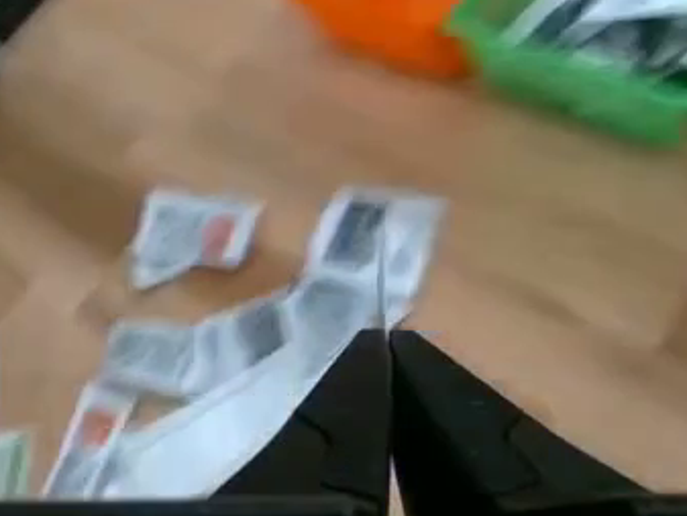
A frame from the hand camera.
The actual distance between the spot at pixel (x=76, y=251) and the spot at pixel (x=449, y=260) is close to 8 inches.
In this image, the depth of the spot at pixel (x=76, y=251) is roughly 14 inches.
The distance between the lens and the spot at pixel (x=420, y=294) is 12 inches.
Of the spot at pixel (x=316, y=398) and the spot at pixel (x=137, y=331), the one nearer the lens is the spot at pixel (x=316, y=398).
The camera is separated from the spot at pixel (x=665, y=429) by 10 inches.
